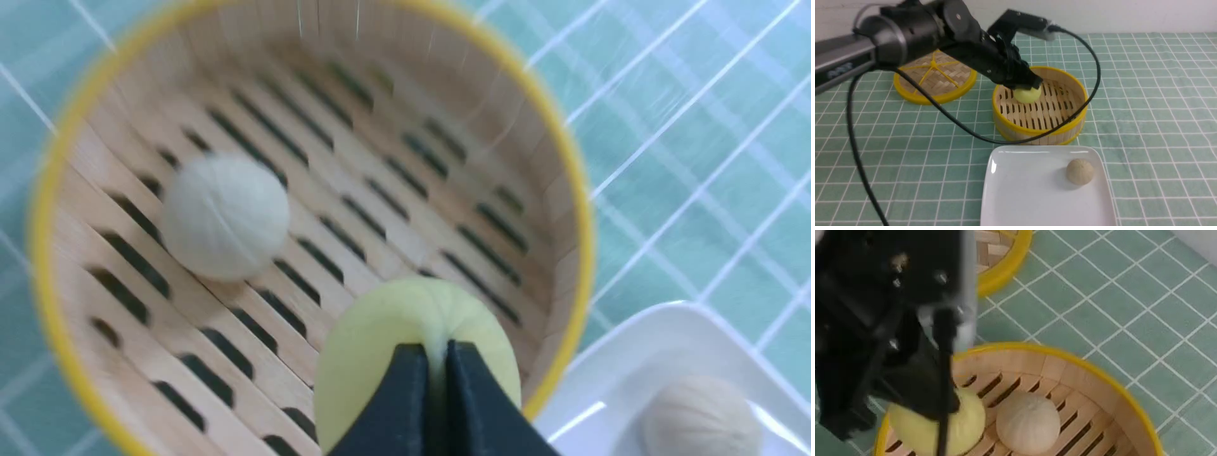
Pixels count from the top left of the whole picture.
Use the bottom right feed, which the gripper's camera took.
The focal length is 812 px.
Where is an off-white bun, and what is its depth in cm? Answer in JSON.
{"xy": [1028, 425], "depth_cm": 63.5}
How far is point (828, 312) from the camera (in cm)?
40.0
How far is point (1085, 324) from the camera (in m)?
0.789
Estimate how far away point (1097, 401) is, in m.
0.691
